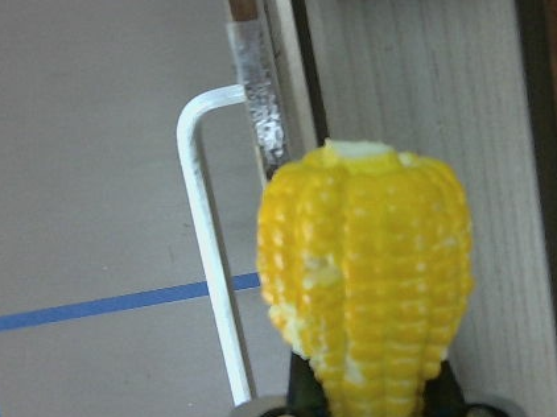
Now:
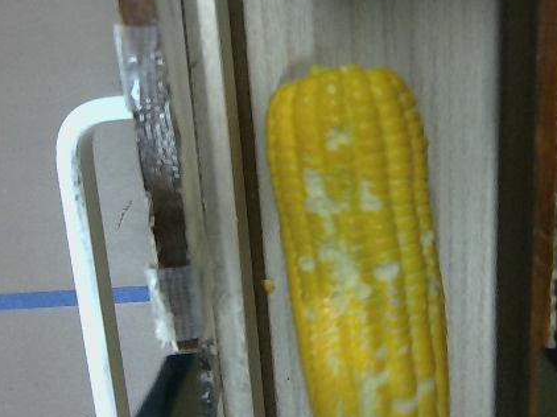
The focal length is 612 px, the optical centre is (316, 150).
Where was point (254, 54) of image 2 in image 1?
[318, 47]
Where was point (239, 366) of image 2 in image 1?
hidden
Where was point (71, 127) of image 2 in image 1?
[186, 117]
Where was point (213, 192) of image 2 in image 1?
[304, 152]
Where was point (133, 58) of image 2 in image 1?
[243, 45]
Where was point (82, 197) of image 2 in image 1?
[200, 171]
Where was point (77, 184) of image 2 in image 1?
[195, 161]
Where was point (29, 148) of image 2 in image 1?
[126, 166]
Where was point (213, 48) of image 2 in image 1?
[292, 38]
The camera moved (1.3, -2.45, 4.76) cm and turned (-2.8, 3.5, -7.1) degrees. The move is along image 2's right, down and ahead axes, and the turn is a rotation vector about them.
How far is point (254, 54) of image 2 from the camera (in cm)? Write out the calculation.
In image 1: (318, 47)
Lens distortion: small
With the camera's turn undone = (318, 47) rotated by (2.8, -3.5, 7.1) degrees = (295, 15)
Parallax in x = 295 - 254 = 41 px
Pixels from centre = 295 - 316 = -21 px
Depth = (focal length × move right - pixels from centre × move ahead) / parallax = (612 × 1.3 - (-21) × 4.76) / 41 = (795.6 - (-99.96)) / 41 = 895.56 / 41 = 21.8 cm
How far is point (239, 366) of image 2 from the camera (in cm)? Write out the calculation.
In image 1: hidden, so can't triangulate
Depth by eye ≈ 19.8 cm
